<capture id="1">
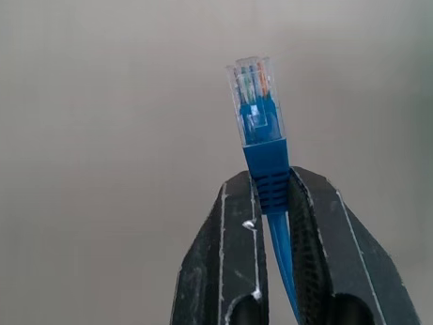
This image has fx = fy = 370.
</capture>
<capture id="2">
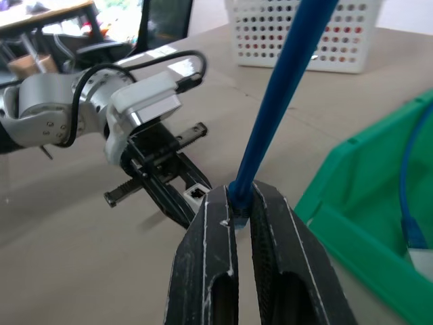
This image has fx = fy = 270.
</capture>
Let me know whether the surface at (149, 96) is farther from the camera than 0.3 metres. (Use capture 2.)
nope
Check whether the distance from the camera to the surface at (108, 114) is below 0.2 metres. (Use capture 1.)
yep
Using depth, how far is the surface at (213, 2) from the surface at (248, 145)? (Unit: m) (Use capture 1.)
0.067 metres
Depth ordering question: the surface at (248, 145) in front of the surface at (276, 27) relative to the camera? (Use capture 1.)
yep
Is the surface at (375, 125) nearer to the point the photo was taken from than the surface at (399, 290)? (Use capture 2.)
nope
